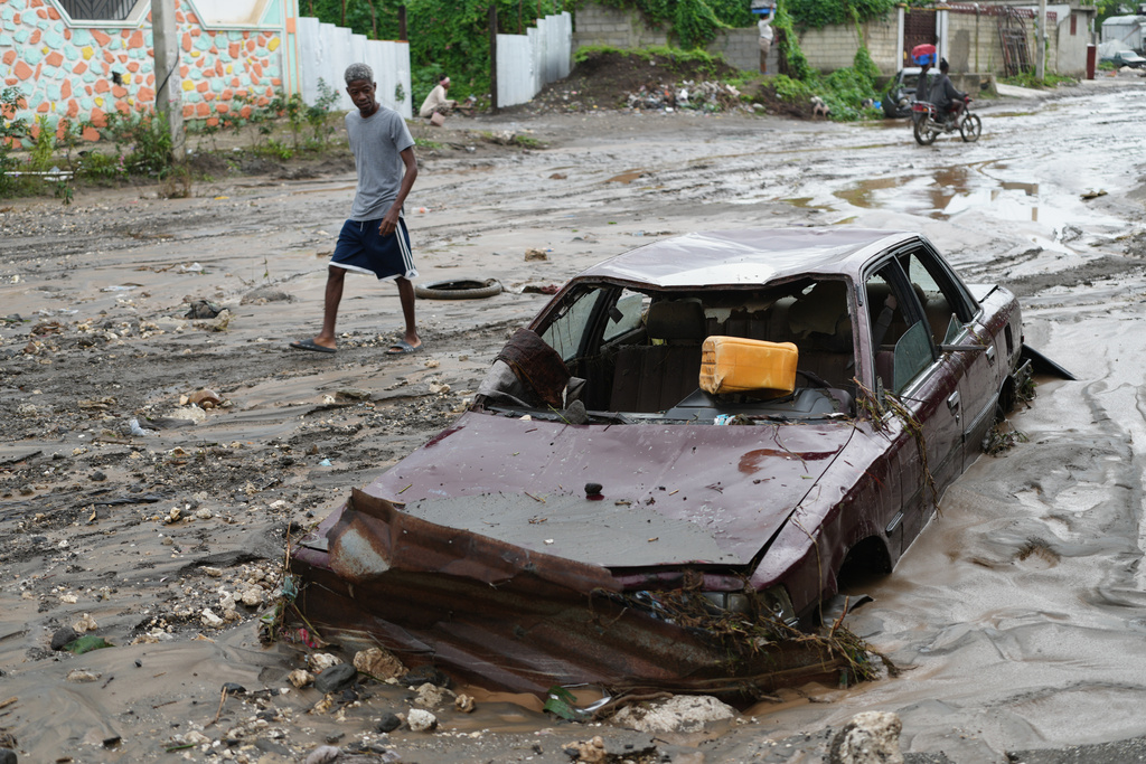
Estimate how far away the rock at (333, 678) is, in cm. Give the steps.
Edges: (314, 686), (356, 671)
Actual span ≈ 12.1 cm
Apparent span = √((356 − 314)² + (686 − 671)²) = 45 px
Focal length ≈ 1590 px
Distance from the camera = focal length × actual span ÷ apparent span = 1590 × 12.1 ÷ 45 = 427.5 cm
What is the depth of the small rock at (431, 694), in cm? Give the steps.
Edges: (415, 691), (450, 691)
Actual span ≈ 9.0 cm
Apparent span = 450 − 415 = 35 px
Distance from the camera = focal length × actual span ÷ apparent span = 1590 × 9.0 ÷ 35 = 408.9 cm
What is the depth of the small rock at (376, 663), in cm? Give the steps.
Edges: (355, 653), (405, 674)
Actual span ≈ 14.7 cm
Apparent span = √((405 − 355)² + (674 − 653)²) = 54 px
Distance from the camera = focal length × actual span ÷ apparent span = 1590 × 14.7 ÷ 54 = 432.8 cm
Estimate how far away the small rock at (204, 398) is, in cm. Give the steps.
Edges: (192, 392), (218, 404)
Actual span ≈ 14.7 cm
Apparent span = √((218 − 192)² + (404 − 392)²) = 29 px
Distance from the camera = focal length × actual span ÷ apparent span = 1590 × 14.7 ÷ 29 = 806.0 cm
